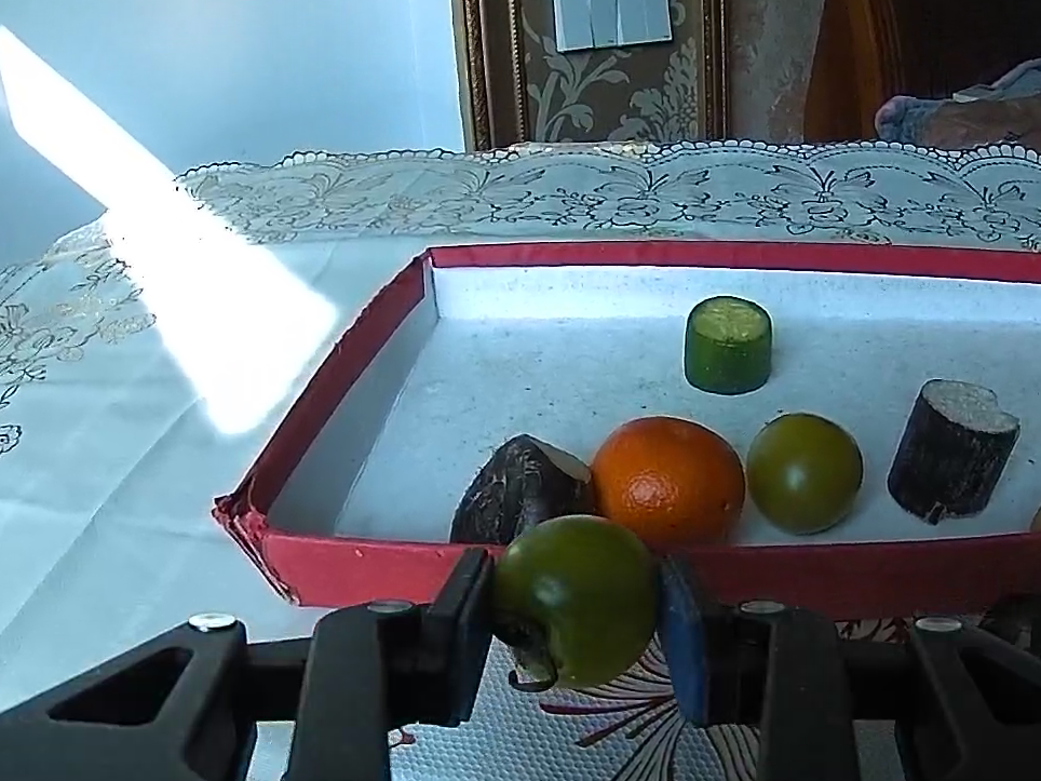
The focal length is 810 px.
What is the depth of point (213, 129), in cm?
76.8
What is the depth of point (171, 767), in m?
0.06
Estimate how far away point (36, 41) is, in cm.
61.9
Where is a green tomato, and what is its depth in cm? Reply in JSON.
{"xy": [579, 596], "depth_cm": 14.1}
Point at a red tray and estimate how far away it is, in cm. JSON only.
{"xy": [800, 575], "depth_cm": 18.3}
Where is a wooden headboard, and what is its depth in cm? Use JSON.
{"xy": [962, 0], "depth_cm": 125.4}
